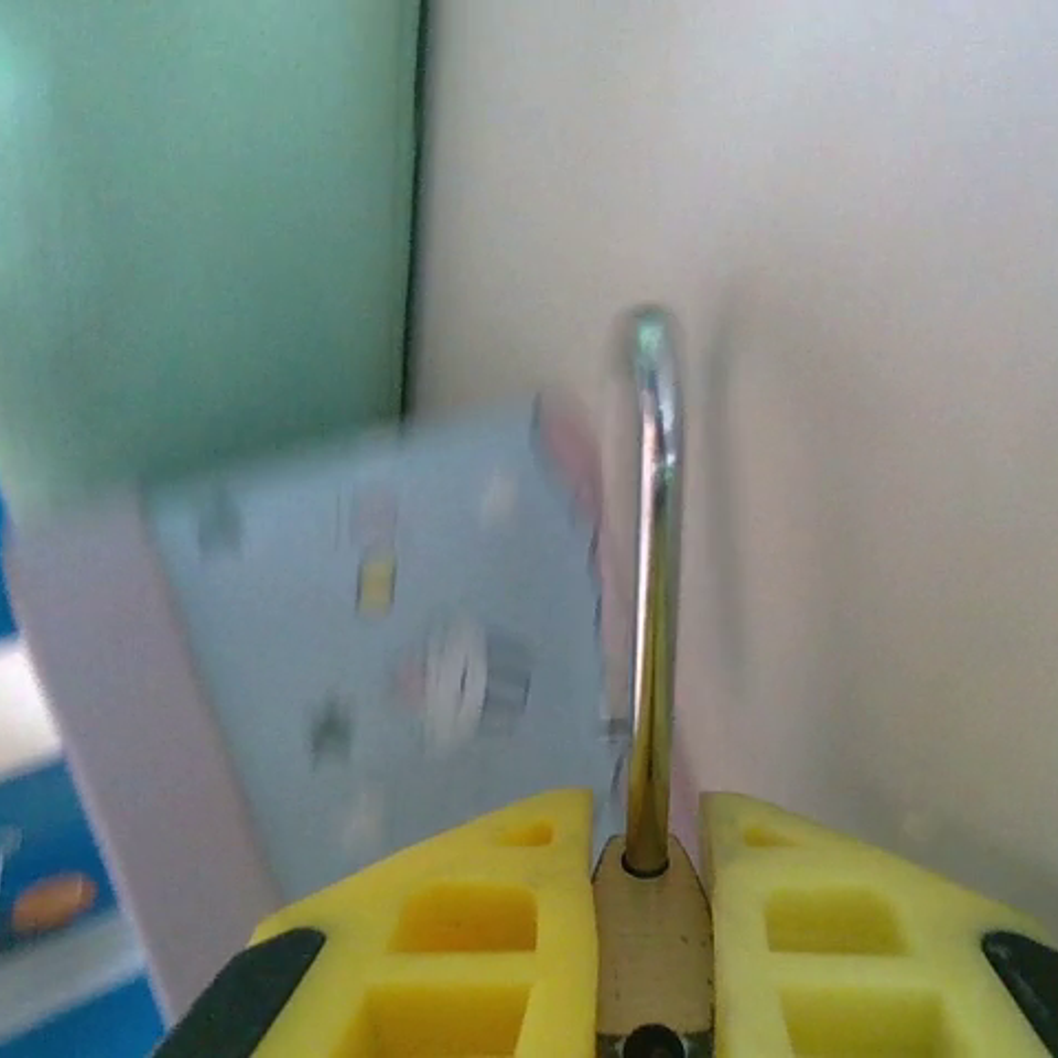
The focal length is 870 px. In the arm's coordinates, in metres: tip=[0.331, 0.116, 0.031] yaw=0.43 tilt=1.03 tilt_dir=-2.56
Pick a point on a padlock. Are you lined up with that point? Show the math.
Padlock: pixel (651, 944)
Where the gripper would land if lowered vertically: (804, 762)
Offset right in the picture ≈ 0.015 m (measured in the arm's xy plane; from this camera angle, the point appears left of the landing spot)
Offset up in the picture ≈ 0.009 m (measured in the arm's xy plane; from this camera angle, the point appears below the landing spot)
Picture right, in the arm's axes = (cos(yaw), sin(yaw)) = (cos(0.43), sin(0.43)) = (0.909, 0.417)
Picture up, in the arm's axes = (-sin(yaw), cos(yaw)) = (-0.417, 0.909)
Move = offset right * picture right + offset up * picture up = 0.015 * (0.909, 0.417) + 0.009 * (-0.417, 0.909) = (0.010, 0.014) m
New position = tip + move = (0.331, 0.116) + (0.010, 0.014) = (0.341, 0.130) m
Distance to move = sqrt(0.010^2 + 0.014^2) = 0.017 m
Lined up (within 0.02 m)? 0.017 < 0.02, so yes
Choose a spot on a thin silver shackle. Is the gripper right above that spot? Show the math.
Thin silver shackle: pixel (646, 552)
Where the gripper would land if lowered vertically: (804, 762)
Offset right in the picture ≈ -0.014 m
Offset up in the picture ≈ 0.027 m
Picture right, in the arm's axes = (cos(yaw), sin(yaw)) = (cos(0.43), sin(0.43)) = (0.909, 0.417)
Picture up, in the arm's axes = (-sin(yaw), cos(yaw)) = (-0.417, 0.909)
Move = offset right * picture right + offset up * picture up = -0.014 * (0.909, 0.417) + 0.027 * (-0.417, 0.909) = (-0.024, 0.019) m
New position = tip + move = (0.331, 0.116) + (-0.024, 0.019) = (0.307, 0.135) m
Distance to move = sqrt((-0.024)^2 + 0.019^2) = 0.031 m
Lined up (within 0.02 m)? 0.031 >= 0.02, so no
